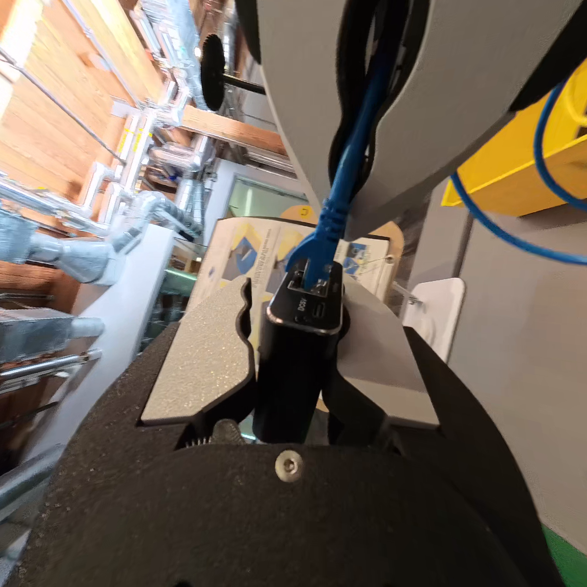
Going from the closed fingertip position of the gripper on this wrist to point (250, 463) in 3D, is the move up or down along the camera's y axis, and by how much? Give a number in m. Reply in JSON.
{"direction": "down", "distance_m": 0.043}

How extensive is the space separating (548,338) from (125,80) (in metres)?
3.561

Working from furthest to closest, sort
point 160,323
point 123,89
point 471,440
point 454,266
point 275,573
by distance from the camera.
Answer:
point 160,323 → point 123,89 → point 454,266 → point 471,440 → point 275,573

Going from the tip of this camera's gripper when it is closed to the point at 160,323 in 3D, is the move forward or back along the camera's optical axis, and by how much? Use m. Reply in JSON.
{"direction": "forward", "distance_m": 3.512}

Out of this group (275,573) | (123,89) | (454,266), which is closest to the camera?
(275,573)

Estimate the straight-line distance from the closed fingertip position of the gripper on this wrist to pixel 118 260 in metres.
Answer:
3.073

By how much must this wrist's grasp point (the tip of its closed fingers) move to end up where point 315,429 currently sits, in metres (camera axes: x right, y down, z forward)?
(0.346, 2.118, 3.688)

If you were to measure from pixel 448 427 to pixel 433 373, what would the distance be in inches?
0.65

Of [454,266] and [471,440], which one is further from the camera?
[454,266]

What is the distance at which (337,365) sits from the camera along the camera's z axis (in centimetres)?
7.6

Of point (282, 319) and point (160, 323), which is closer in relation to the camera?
point (282, 319)

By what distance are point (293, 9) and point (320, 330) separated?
7.4 centimetres

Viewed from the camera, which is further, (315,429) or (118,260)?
(315,429)

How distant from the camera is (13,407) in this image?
258.0 cm

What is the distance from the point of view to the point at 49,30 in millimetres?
2002

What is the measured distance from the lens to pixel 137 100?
2617mm

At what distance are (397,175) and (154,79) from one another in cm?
354.5

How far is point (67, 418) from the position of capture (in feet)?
8.522

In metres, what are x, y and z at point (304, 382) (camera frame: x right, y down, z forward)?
(0.003, 0.028, 0.077)

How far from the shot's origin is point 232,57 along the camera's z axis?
3497 millimetres

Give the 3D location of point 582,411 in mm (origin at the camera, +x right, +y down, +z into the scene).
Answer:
(257, 105, 219)

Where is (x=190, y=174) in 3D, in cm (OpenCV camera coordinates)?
(-140.7, -163.4, 337.8)

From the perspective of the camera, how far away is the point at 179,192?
10.953 feet

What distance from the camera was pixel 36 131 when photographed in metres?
2.113

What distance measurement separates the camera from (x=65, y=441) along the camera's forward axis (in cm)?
258.8

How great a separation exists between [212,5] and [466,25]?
4845 millimetres

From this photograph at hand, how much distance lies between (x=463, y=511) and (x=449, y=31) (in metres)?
0.088
